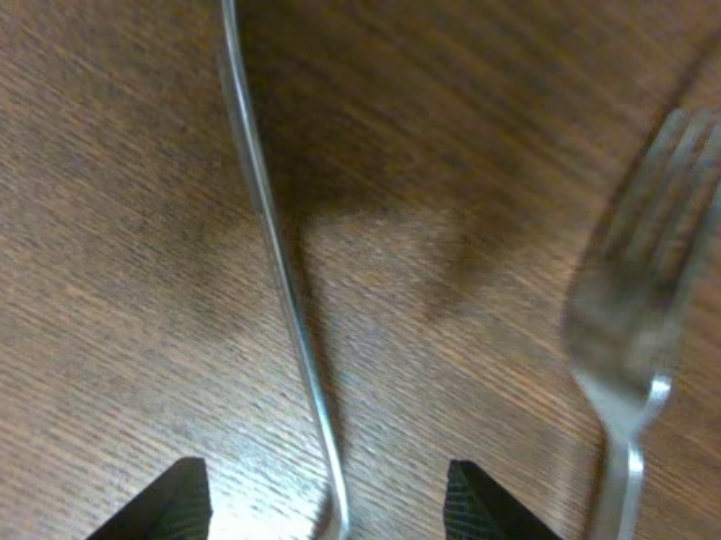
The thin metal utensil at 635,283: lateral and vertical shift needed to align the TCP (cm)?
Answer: right: 7 centimeters; up: 2 centimeters
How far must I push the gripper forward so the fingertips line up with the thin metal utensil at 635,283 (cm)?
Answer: about 4 centimeters
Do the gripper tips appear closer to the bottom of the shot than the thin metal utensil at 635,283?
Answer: yes
